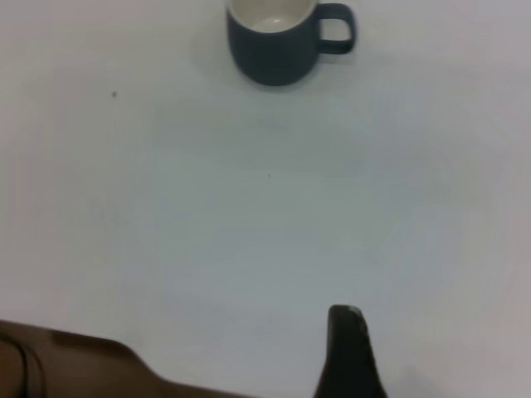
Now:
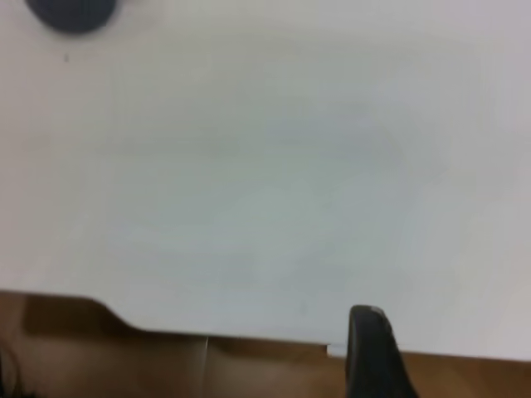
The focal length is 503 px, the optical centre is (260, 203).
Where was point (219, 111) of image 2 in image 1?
[264, 154]
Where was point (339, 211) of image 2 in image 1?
[386, 271]
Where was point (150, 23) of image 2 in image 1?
[200, 60]
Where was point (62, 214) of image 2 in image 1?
[97, 252]
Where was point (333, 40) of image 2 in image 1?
[389, 86]
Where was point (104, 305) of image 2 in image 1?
[132, 352]
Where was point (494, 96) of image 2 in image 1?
out of view
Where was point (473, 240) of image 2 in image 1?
out of view
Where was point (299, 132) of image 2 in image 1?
[347, 182]
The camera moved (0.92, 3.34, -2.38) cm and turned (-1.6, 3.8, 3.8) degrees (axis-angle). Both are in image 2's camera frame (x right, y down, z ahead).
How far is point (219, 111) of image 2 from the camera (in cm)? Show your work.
Match in image 1: (264, 154)
Lens distortion: small
Corrected for the turn = (264, 154) rotated by (1.6, -3.8, -3.8) degrees = (227, 141)
Disparity in y = 141 - 111 = 30 px
Pixels from centre = 141 - 203 = -62 px
Depth = (focal length * move down - pixels from centre * move ahead) / disparity = (503 * 3.34 - (-62) * (-2.38)) / 30 = (1680.02 - 147.56) / 30 = 1532.46 / 30 = 51.1 cm
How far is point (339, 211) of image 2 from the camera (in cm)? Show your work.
Match in image 1: (386, 271)
Lens distortion: small
Corrected for the turn = (386, 271) rotated by (1.6, -3.8, -3.8) degrees = (354, 249)
Disparity in y = 249 - 211 = 38 px
Pixels from centre = 249 - 203 = 46 px
Depth = (focal length * move down - pixels from centre * move ahead) / disparity = (503 * 3.34 - 46 * (-2.38)) / 38 = (1680.02 - (-109.48)) / 38 = 1789.5 / 38 = 47.1 cm
